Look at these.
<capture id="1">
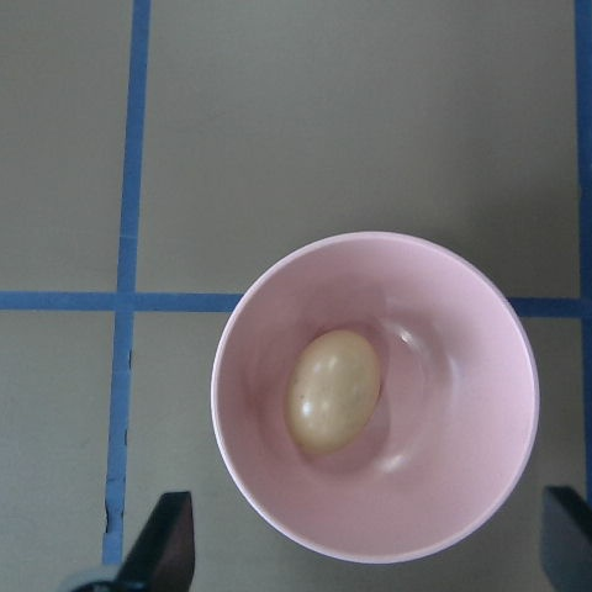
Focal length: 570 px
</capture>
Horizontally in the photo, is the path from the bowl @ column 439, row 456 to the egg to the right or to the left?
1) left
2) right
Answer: 1) left
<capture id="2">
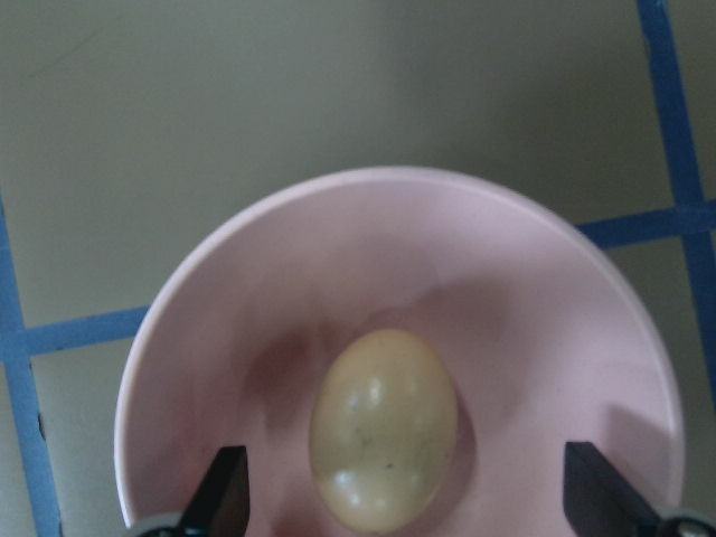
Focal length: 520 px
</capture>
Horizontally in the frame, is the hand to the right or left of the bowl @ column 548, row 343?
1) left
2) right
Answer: 1) left
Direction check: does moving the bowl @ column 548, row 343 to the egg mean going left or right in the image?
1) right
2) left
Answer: 2) left
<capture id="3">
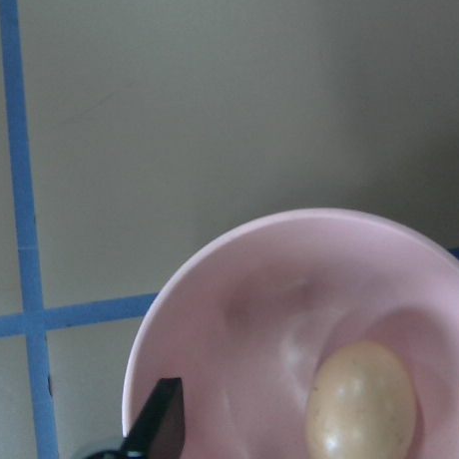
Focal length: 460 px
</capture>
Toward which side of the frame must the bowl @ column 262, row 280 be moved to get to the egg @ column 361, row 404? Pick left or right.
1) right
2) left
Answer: 1) right
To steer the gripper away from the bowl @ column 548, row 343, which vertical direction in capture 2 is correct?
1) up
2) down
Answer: 2) down
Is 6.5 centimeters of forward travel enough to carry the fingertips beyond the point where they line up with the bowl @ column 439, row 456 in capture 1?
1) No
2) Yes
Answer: 1) No
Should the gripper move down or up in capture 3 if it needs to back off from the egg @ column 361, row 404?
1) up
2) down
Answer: 1) up
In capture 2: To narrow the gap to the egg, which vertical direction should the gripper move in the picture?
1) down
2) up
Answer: 2) up
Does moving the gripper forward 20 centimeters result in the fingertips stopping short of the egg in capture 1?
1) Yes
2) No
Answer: 2) No
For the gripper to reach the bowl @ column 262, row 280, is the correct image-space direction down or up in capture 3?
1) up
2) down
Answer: 1) up
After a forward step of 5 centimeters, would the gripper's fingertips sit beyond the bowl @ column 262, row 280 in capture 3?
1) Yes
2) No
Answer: 1) Yes
